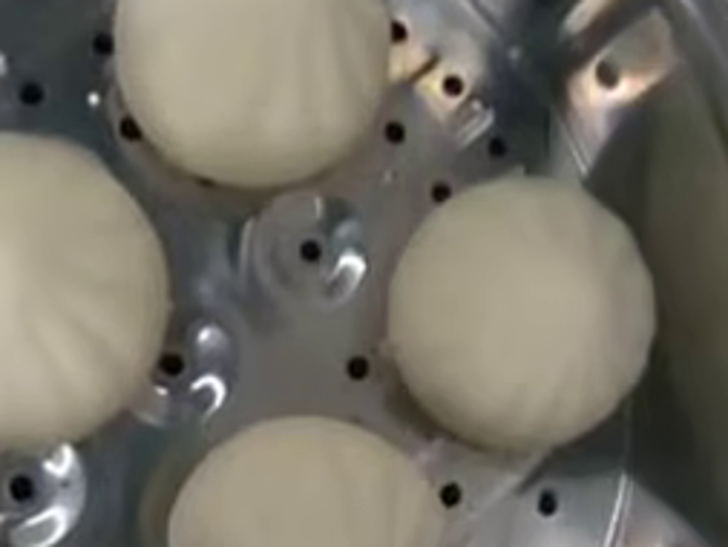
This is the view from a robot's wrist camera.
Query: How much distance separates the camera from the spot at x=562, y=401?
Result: ~24.3 cm
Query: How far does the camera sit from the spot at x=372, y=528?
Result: ~23.1 cm
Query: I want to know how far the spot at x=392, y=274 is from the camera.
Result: ~27.9 cm
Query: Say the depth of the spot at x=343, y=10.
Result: ~23.9 cm
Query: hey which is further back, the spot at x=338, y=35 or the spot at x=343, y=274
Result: the spot at x=343, y=274
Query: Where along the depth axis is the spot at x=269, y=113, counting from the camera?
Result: ~23.7 cm
